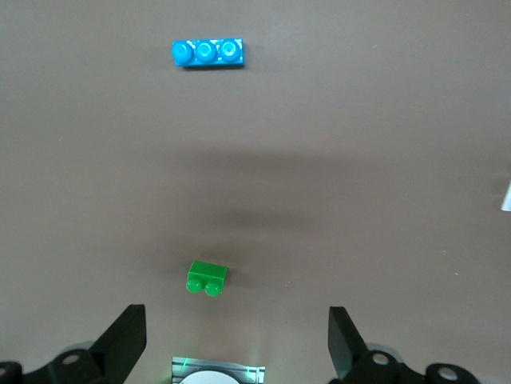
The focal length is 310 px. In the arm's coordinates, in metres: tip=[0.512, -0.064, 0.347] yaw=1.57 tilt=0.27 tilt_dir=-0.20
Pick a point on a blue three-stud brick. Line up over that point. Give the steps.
Blue three-stud brick: at (207, 53)
Going straight down, the gripper lands at: (262, 156)
Offset right in the image ≈ -0.069 m
Offset up in the image ≈ 0.150 m
Image right, in the arm's axes = (cos(yaw), sin(yaw)) = (cos(1.57), sin(1.57)) = (0.001, 1.000)
Image up, in the arm's axes = (-sin(yaw), cos(yaw)) = (-1.000, 0.001)
Move = offset right * image right + offset up * image up = -0.069 * (0.001, 1.000) + 0.150 * (-1.000, 0.001) = (-0.150, -0.069) m
Target = tip + move = (0.512, -0.064) + (-0.150, -0.069) = (0.362, -0.133) m
Distance to move = sqrt((-0.150)^2 + (-0.069)^2) = 0.165 m
Lined up already (within 0.02 m)? 0.165 >= 0.02, so no
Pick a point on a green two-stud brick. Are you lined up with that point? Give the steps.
Green two-stud brick: at (207, 278)
Going straight down, the gripper lands at: (262, 156)
Offset right in the image ≈ -0.095 m
Offset up in the image ≈ -0.199 m
Image right, in the arm's axes = (cos(yaw), sin(yaw)) = (cos(1.57), sin(1.57)) = (0.001, 1.000)
Image up, in the arm's axes = (-sin(yaw), cos(yaw)) = (-1.000, 0.001)
Move = offset right * image right + offset up * image up = -0.095 * (0.001, 1.000) + (-0.199) * (-1.000, 0.001) = (0.199, -0.095) m
Target = tip + move = (0.512, -0.064) + (0.199, -0.095) = (0.711, -0.159) m
Distance to move = sqrt(0.199^2 + (-0.095)^2) = 0.221 m
Lined up (within 0.02 m)? 0.221 >= 0.02, so no
